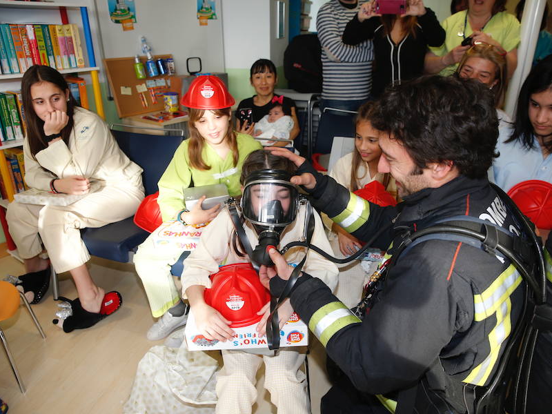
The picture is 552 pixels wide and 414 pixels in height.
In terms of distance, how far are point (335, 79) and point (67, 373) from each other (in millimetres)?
3017

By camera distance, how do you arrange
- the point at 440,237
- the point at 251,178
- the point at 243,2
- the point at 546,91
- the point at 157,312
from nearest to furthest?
the point at 440,237 → the point at 251,178 → the point at 546,91 → the point at 157,312 → the point at 243,2

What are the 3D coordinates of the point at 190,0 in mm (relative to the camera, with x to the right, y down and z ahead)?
(-992, -2404, 4490)

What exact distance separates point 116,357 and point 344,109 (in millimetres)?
2664

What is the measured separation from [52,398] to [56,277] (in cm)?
91

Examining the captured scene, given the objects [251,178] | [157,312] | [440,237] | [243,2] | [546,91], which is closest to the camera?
[440,237]

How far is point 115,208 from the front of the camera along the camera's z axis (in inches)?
98.2

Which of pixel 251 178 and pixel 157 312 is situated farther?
pixel 157 312

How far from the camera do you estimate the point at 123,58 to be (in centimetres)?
381

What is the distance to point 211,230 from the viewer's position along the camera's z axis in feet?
5.60

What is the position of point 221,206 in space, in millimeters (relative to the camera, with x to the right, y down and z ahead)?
(-276, -2, 1968)

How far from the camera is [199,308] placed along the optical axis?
144cm

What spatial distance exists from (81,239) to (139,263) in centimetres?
53

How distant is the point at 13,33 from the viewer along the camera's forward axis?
281cm

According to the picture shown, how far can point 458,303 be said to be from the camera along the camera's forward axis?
95 centimetres

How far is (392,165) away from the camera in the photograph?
1163 mm

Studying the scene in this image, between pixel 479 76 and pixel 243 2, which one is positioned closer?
pixel 479 76

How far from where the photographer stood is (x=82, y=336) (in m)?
2.38

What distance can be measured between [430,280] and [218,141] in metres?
1.56

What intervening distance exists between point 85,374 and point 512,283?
2.12m

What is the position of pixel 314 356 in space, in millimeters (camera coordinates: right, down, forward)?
(224, 858, 2217)

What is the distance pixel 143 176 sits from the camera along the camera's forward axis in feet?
9.10

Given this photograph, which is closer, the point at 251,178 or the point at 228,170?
the point at 251,178
